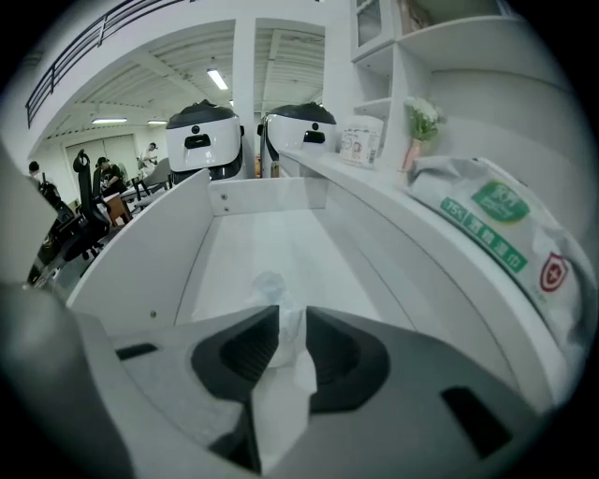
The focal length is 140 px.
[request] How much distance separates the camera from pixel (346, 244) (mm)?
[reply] 255 mm.
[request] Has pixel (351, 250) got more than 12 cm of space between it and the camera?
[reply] Yes.
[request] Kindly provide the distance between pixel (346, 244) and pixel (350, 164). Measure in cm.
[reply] 14.3 cm.
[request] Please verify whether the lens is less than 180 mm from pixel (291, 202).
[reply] No.
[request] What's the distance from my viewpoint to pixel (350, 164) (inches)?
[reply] 8.4 in.
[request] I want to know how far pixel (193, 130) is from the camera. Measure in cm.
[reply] 63.0 cm.
